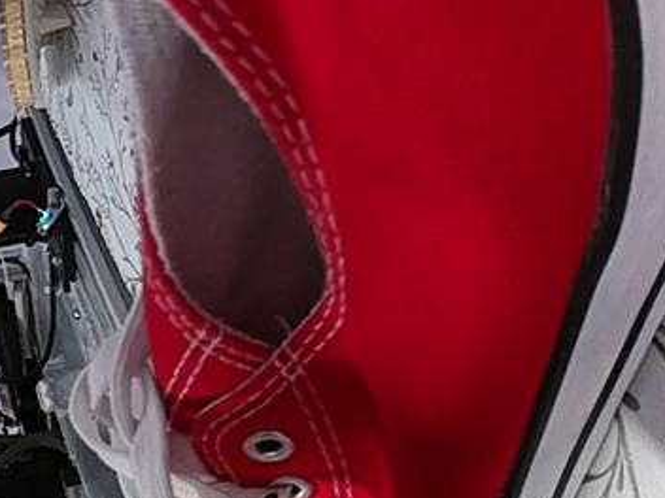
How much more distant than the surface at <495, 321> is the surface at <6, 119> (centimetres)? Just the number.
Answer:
62.3
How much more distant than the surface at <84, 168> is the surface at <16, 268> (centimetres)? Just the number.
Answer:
41.4
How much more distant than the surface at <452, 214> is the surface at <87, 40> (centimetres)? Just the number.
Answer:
26.7
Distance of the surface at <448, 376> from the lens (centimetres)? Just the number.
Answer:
8.1
